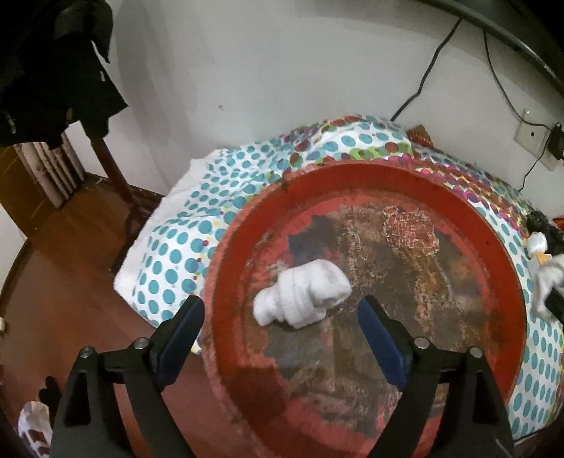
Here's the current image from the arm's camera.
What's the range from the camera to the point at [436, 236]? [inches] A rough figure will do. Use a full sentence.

In camera coordinates, the point at [436, 236] has a depth of 8 inches.

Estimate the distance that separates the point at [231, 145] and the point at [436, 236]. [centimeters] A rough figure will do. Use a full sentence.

The direct distance between the point at [231, 145] and the point at [436, 236] works out to 59 centimeters.

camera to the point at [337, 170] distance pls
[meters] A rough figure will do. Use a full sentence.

The range from the camera to the point at [337, 170] is 0.24 meters.

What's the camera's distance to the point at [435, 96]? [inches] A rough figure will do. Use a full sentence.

Seen from the camera, the point at [435, 96] lies at a depth of 11 inches.

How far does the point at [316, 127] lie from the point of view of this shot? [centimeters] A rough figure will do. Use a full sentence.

The range from the camera to the point at [316, 127] is 40 centimeters.

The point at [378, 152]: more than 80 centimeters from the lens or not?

no

